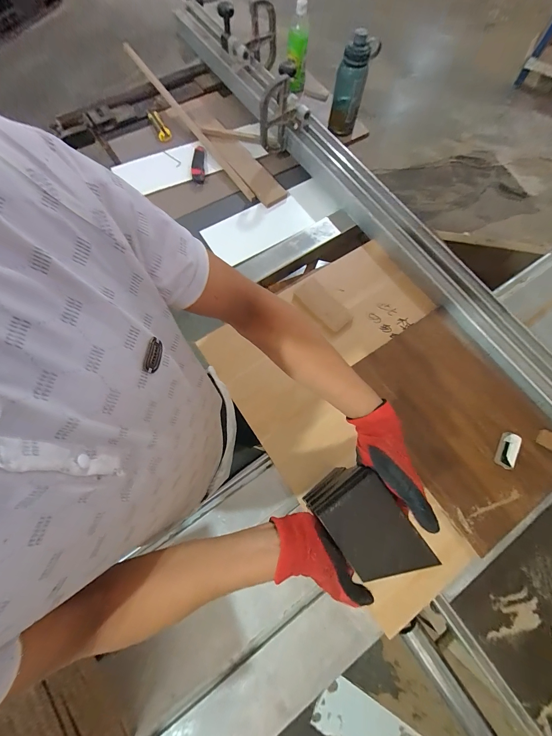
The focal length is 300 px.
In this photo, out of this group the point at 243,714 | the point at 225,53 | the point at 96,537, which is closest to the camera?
the point at 96,537

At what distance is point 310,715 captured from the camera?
1.086 m

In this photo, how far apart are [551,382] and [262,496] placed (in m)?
0.640

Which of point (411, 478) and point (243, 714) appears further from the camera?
point (243, 714)

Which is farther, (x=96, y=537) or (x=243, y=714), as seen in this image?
(x=243, y=714)

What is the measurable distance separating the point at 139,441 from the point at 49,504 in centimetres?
7.6

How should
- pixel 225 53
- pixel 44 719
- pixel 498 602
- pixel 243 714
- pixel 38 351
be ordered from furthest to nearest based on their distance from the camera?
pixel 225 53, pixel 498 602, pixel 243 714, pixel 44 719, pixel 38 351

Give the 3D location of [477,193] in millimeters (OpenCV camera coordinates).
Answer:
(1255, -1088, 1848)

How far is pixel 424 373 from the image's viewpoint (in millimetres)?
642

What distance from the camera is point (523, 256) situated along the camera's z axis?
48.48 inches

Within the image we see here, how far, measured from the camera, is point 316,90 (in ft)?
3.420

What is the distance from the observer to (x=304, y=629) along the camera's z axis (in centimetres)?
54.8

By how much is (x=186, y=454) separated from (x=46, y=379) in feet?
0.651

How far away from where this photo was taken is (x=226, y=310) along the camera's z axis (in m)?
0.394

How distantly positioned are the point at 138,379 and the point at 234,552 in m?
0.248

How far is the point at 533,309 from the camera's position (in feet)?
2.397

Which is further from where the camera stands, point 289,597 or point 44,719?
point 289,597

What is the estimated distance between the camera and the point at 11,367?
0.174m

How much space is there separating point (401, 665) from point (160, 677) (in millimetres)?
1076

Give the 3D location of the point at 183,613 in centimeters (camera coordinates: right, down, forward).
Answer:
(-10.6, 28.1, 33.8)

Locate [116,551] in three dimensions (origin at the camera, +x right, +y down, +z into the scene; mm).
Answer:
(-159, 182, 294)

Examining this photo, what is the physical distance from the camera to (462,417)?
2.002 feet

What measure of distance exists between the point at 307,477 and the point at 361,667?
1113 millimetres
